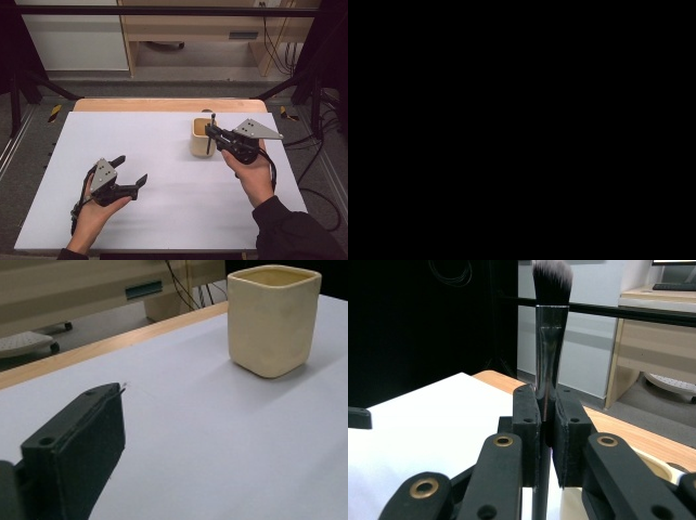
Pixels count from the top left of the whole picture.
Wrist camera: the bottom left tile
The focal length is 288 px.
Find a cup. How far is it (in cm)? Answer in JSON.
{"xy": [273, 319], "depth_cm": 28.8}
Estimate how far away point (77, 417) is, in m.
0.073
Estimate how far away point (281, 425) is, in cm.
27.1
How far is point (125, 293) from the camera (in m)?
1.464
